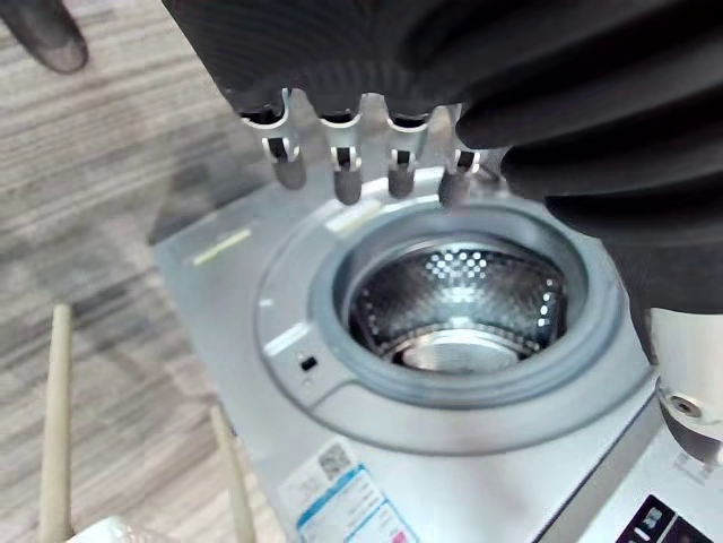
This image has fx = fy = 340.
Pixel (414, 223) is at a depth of 52.4 cm.
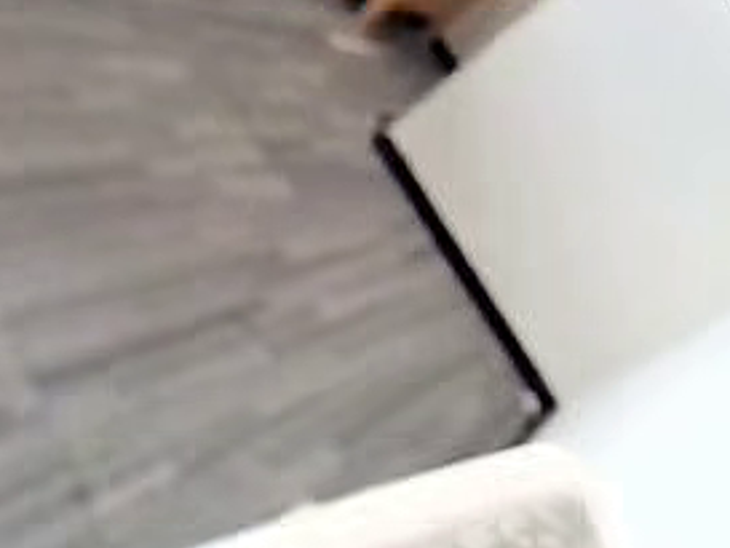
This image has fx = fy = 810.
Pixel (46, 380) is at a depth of 85.0 cm.
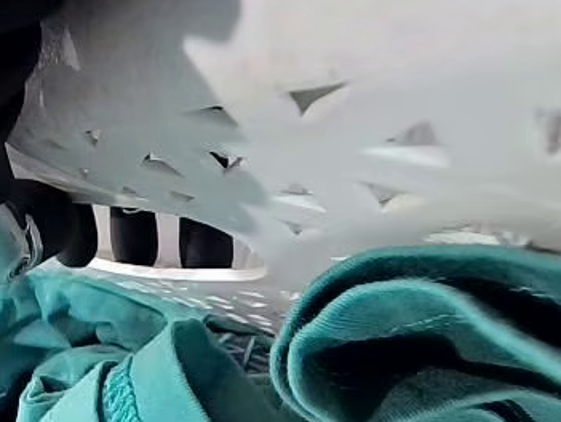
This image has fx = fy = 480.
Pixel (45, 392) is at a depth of 16.4 cm.
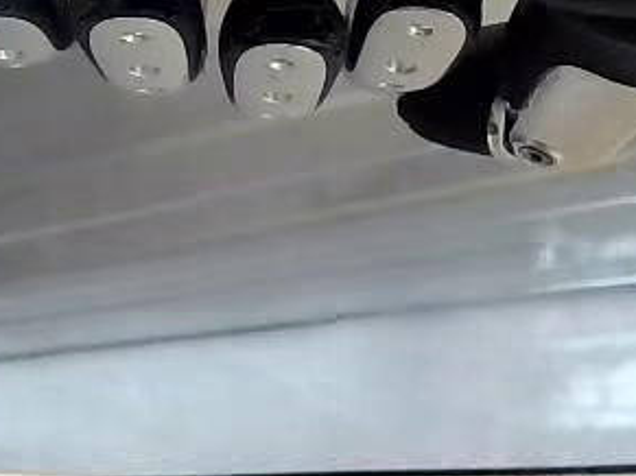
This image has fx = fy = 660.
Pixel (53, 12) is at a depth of 9.4 cm.
